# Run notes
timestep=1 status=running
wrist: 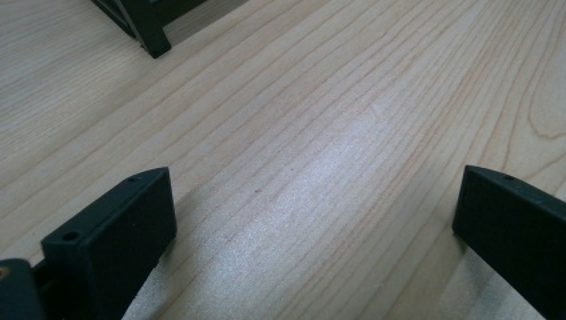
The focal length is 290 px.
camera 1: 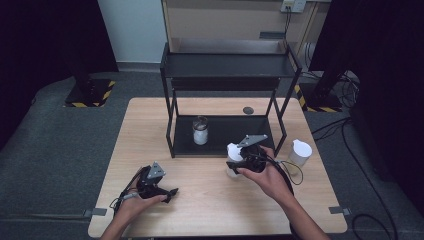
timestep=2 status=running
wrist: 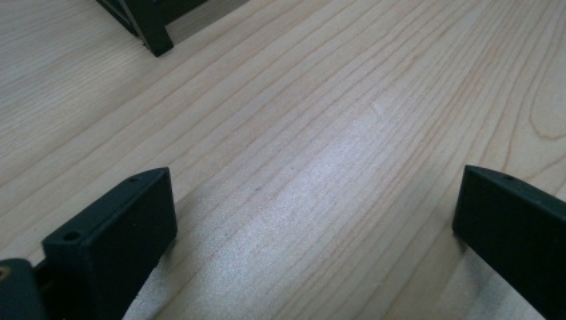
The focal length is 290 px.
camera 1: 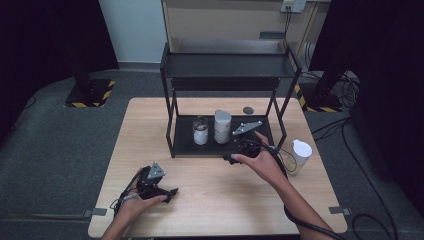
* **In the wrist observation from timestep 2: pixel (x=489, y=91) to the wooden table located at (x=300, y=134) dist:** 0.117 meters
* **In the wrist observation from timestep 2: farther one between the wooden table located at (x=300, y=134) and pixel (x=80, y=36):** pixel (x=80, y=36)
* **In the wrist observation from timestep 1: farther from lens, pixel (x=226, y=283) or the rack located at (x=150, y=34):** the rack located at (x=150, y=34)
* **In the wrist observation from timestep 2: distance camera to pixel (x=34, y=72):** 0.192 meters
